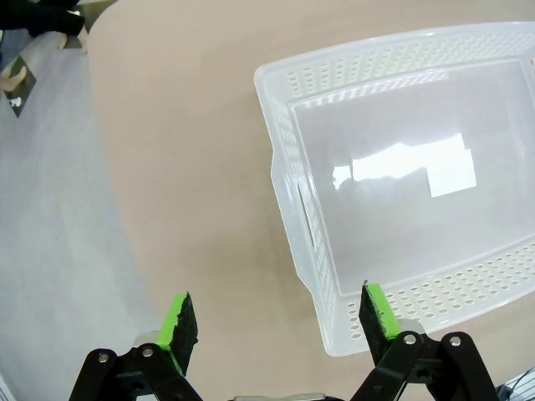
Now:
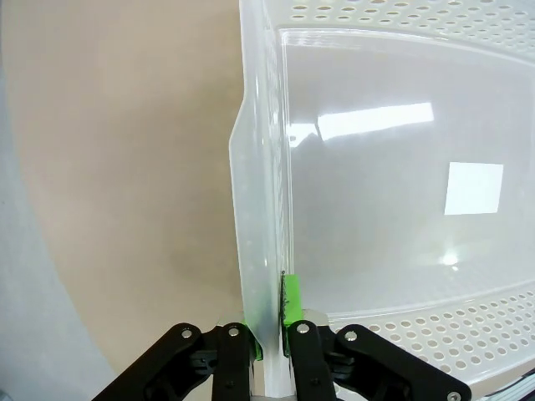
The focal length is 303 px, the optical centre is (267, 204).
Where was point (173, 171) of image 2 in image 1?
[233, 194]
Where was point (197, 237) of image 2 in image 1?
[249, 239]
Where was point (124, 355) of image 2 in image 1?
hidden
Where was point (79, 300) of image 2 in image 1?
[156, 292]
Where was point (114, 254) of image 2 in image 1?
[188, 253]
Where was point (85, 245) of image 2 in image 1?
[166, 248]
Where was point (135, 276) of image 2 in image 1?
[202, 270]
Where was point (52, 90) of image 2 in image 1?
[144, 138]
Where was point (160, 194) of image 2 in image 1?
[224, 209]
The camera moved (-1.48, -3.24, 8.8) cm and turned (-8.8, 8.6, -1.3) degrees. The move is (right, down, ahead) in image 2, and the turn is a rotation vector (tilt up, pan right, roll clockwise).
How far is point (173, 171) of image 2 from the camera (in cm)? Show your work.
Match in image 1: (233, 194)
Lens distortion: small
Corrected for the turn = (233, 194) rotated by (8.8, -8.6, 1.3) degrees = (185, 144)
Shift in y = 144 - 171 = -27 px
Pixels from centre = 144 - 204 = -60 px
Depth = (focal length · move down - pixels from centre · move ahead) / shift = (303 · (-3.24) - (-60) · 8.8) / (-27) = (-981.72 - (-528)) / (-27) = -453.72 / (-27) = 16.8 cm
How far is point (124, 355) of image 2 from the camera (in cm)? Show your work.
Match in image 1: hidden, so can't triangulate
Estimated depth ≈ 21.9 cm
